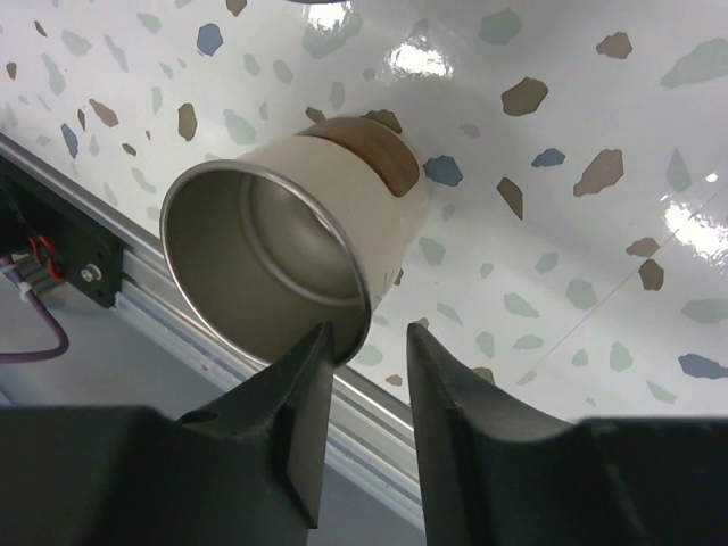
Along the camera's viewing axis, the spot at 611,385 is 20.4 centimetres out.
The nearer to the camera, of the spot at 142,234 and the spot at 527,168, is the spot at 527,168.
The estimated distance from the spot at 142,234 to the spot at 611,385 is 28.6 centimetres.
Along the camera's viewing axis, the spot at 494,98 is 16.4 centimetres out.
